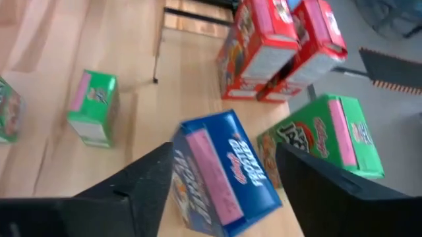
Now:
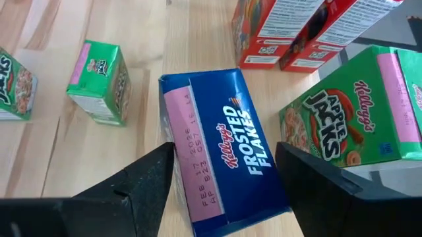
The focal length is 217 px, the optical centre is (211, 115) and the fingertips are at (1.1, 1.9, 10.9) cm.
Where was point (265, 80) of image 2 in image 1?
[244, 109]
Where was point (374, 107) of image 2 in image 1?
[327, 139]
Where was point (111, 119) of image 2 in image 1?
[101, 141]
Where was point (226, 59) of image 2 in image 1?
[212, 89]
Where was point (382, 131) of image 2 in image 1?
[332, 157]
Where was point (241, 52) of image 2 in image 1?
[226, 87]
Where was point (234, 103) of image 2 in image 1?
[236, 137]
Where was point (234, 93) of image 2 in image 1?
[234, 130]
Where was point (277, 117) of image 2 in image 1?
[255, 142]
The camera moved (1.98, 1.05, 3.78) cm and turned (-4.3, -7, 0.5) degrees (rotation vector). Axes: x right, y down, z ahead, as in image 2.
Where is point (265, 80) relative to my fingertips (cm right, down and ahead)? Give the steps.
Match in image 1: (244, 109)
Lens distortion: small
With the camera's turn undone = (244, 109) rotated by (4.3, 7, -0.5) degrees = (272, 92)
Shift in y = 92 - 80 = 12 px
Pixels from centre = 92 - 115 = -23 px
Depth = (focal length * move down - pixels from centre * move ahead) / shift = (217 * 1.05 - (-23) * 3.78) / 12 = (227.85 - (-86.94)) / 12 = 314.79 / 12 = 26.2 cm
Right of the camera = (x - centre x) * depth / focal length = (265 - 211) * 26.2 / 217 = 6.5 cm
Down from the camera = (y - centre y) * depth / focal length = (80 - 115) * 26.2 / 217 = -4.2 cm
Offset = (right, down, depth) - fingertips = (6.5, -4.2, 26.2) - (1.1, 1.9, 10.9) = (5.4, -6.1, 15.3) cm
Between the fingers? no
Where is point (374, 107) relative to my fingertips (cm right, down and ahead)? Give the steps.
Match in image 1: (327, 139)
Lens distortion: small
With the camera's turn undone = (327, 139) rotated by (4.3, 7, -0.5) degrees = (363, 123)
Shift in y = 123 - 107 = 16 px
Pixels from centre = 123 - 115 = 8 px
Depth = (focal length * move down - pixels from centre * move ahead) / shift = (217 * 1.05 - 8 * 3.78) / 16 = (227.85 - 30.24) / 16 = 197.61 / 16 = 12.4 cm
Right of the camera = (x - centre x) * depth / focal length = (374 - 211) * 12.4 / 217 = 9.3 cm
Down from the camera = (y - centre y) * depth / focal length = (107 - 115) * 12.4 / 217 = -0.5 cm
Offset = (right, down, depth) - fingertips = (9.3, -0.5, 12.4) - (1.1, 1.9, 10.9) = (8.2, -2.4, 1.5) cm
Between the fingers? no
